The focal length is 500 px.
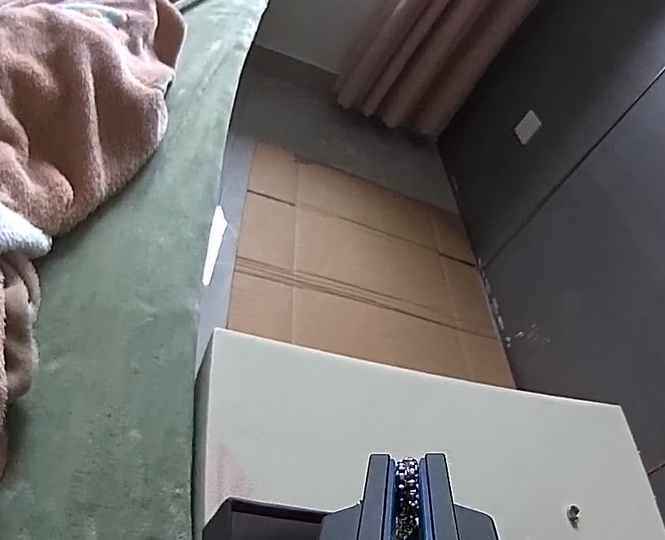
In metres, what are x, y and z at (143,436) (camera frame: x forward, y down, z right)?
(0.262, 0.090, -0.110)

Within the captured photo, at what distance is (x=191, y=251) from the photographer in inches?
15.07

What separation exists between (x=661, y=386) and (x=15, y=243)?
953mm

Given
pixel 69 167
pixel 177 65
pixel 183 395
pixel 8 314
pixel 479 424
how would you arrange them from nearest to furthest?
pixel 8 314, pixel 183 395, pixel 69 167, pixel 479 424, pixel 177 65

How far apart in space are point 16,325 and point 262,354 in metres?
0.166

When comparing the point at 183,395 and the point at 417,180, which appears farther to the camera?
the point at 417,180

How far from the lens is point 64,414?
0.247 m

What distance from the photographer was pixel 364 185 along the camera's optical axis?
4.738ft

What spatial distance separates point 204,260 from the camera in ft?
1.272

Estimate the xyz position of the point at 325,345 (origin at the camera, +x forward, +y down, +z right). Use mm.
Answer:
(978, 146, -14)

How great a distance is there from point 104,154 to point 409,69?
54.03 inches

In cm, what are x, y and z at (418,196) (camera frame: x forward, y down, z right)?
(154.7, -23.2, 26.4)

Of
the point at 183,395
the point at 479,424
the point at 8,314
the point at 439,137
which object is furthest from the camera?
the point at 439,137

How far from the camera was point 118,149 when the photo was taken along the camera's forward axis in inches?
14.75

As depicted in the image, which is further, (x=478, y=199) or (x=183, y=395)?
(x=478, y=199)

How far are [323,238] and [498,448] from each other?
87.2 cm

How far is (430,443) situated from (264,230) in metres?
0.846

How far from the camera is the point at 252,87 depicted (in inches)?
61.79

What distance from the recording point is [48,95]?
1.057ft

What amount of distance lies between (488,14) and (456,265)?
845 millimetres

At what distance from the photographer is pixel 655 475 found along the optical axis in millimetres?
700

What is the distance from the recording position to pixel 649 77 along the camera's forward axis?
0.963 meters

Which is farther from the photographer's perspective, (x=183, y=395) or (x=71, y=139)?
(x=71, y=139)
